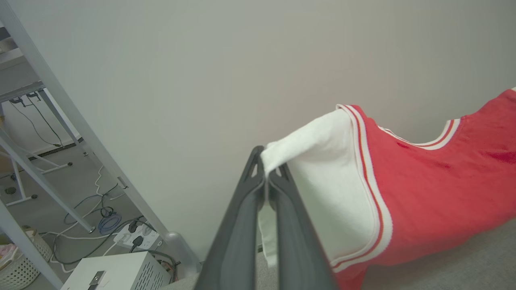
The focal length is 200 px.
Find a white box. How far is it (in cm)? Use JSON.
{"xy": [135, 272], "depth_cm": 54.7}
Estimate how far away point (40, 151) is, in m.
2.18
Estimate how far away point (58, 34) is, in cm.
29.1
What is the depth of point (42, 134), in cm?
214.7
